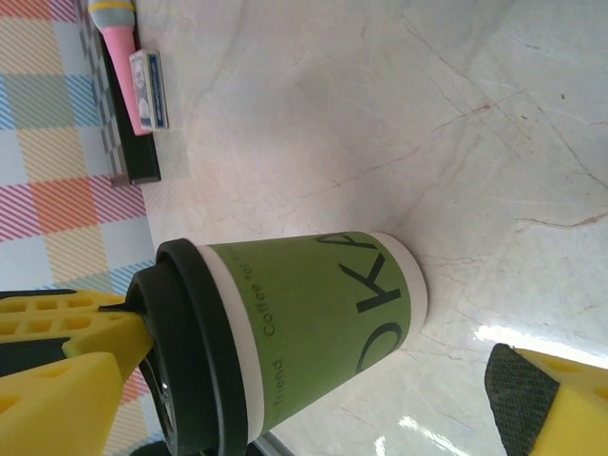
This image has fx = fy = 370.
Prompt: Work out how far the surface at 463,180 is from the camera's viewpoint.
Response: 15.7 centimetres

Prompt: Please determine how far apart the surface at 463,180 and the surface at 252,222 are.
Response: 20.4 centimetres

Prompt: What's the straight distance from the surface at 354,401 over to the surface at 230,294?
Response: 17.5 centimetres

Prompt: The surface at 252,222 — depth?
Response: 32.7 centimetres

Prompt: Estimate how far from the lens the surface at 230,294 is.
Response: 12.3 centimetres

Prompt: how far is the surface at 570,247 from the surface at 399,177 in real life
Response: 7.8 centimetres

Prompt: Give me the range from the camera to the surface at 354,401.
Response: 25.6 centimetres

